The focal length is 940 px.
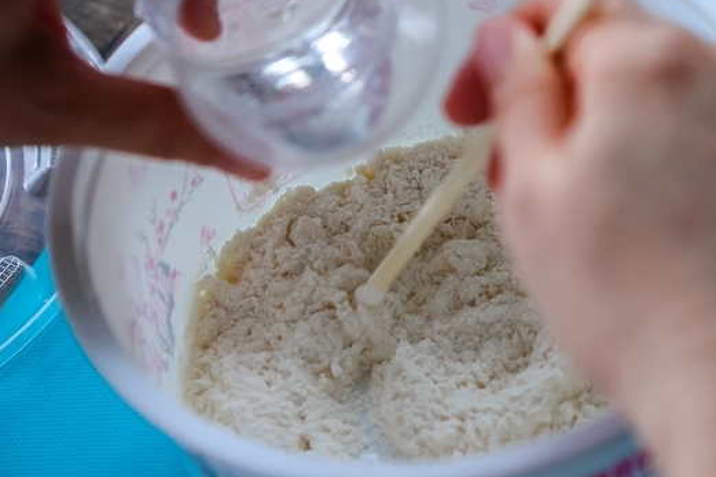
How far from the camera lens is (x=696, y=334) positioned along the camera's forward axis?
1.04 ft

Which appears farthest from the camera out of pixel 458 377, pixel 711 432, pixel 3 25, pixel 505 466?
pixel 458 377

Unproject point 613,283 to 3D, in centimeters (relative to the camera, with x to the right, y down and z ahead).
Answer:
(9, 2, 32)

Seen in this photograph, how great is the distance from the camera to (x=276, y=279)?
26.4 inches

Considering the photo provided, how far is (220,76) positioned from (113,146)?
69 millimetres

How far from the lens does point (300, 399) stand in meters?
0.61

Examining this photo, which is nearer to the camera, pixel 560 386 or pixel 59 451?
pixel 560 386

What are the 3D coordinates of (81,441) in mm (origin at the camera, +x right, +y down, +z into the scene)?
(-197, 146, 669)

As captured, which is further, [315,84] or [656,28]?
[315,84]

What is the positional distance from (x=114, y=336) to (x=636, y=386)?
0.25 meters

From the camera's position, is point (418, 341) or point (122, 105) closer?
point (122, 105)

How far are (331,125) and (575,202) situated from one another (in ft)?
0.66

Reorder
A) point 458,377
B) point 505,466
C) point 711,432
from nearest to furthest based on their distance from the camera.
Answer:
point 711,432 < point 505,466 < point 458,377

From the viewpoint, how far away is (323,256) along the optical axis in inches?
26.4

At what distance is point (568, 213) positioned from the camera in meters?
0.33

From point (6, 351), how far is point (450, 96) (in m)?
0.44

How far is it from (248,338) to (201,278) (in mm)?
66

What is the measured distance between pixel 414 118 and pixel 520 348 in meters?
0.22

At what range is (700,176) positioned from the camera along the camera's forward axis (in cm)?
33

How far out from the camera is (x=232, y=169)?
536 millimetres

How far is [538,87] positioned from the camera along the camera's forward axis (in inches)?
14.0

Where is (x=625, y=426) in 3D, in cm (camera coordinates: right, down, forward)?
(11, 8, 38)

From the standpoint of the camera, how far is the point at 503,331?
623 millimetres
